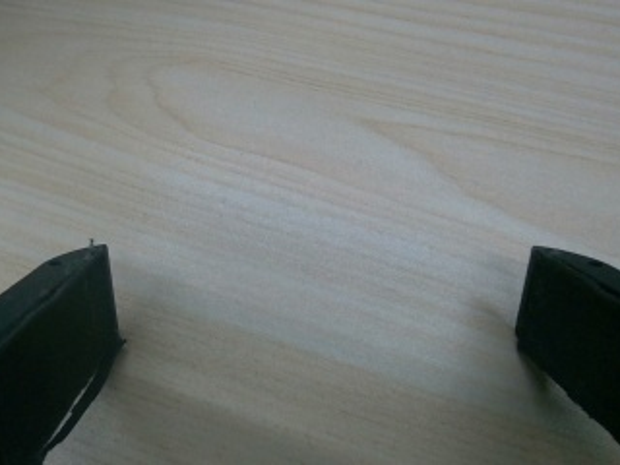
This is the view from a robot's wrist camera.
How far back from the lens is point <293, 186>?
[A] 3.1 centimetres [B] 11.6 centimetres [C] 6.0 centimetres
B
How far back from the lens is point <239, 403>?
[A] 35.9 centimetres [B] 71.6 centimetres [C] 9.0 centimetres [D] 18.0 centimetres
C
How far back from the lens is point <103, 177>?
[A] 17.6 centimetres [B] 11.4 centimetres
B
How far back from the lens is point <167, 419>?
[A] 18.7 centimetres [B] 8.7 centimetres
B
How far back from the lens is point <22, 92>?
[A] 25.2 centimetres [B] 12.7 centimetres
B
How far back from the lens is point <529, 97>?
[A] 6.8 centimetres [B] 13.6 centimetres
B
